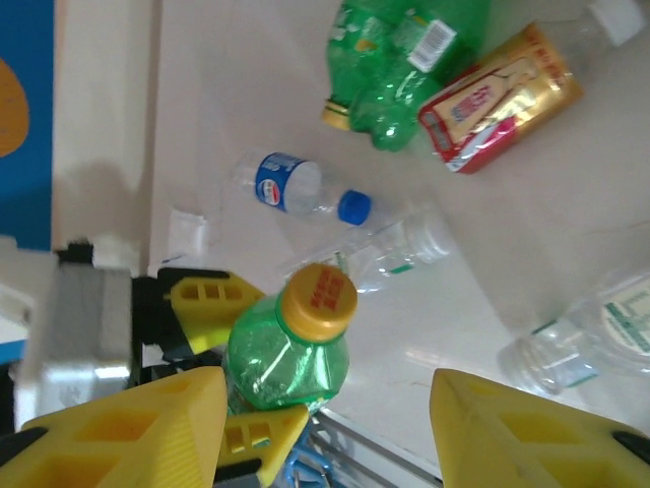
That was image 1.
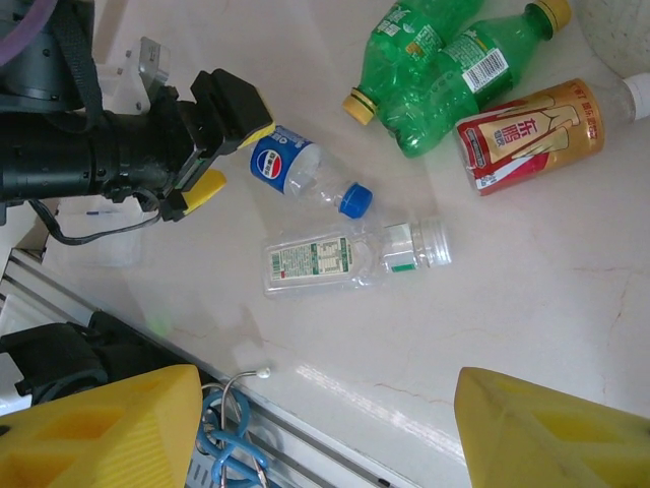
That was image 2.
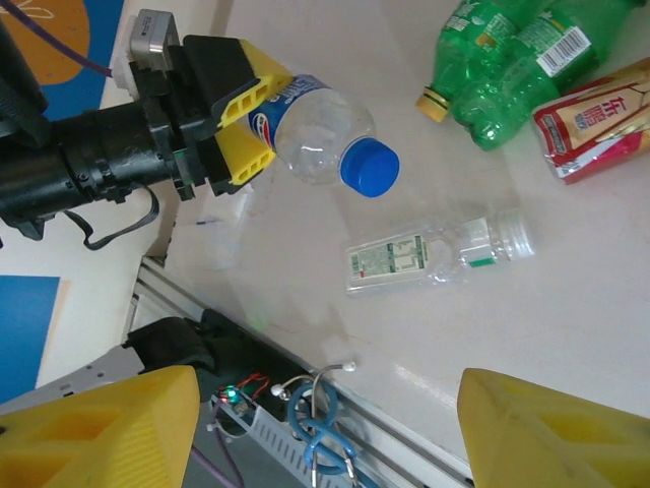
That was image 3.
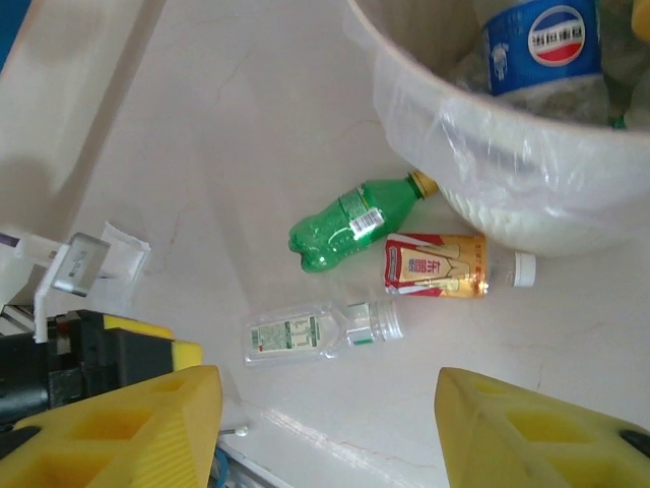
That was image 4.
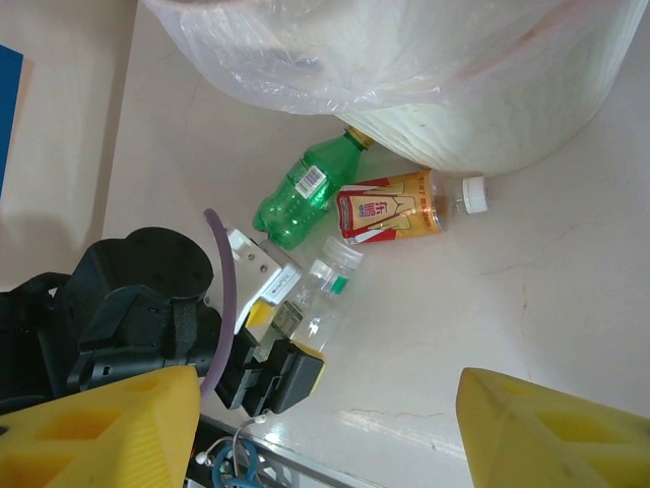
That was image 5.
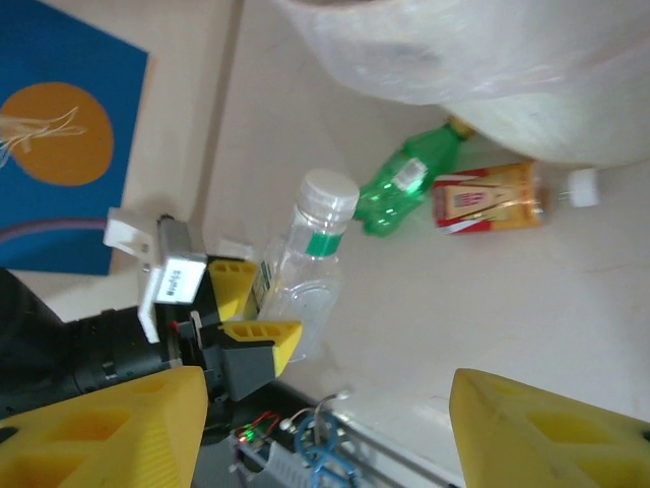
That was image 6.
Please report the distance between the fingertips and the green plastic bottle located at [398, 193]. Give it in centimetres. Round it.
Approx. 34cm.
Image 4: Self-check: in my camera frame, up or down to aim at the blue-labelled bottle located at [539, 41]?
Up.
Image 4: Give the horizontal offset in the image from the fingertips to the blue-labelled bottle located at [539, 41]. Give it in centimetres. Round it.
Right 10cm.
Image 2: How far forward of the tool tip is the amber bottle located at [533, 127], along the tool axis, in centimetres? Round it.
Approx. 22cm.
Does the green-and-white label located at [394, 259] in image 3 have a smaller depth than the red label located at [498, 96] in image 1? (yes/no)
No.
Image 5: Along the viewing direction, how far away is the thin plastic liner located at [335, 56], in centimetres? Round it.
Approx. 14cm.
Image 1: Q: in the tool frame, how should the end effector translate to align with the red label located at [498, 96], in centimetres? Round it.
Right 11cm; up 4cm.
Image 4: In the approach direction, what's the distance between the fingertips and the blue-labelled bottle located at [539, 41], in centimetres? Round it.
Approx. 15cm.
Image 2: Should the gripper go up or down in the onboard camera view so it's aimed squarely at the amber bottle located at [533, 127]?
Up.
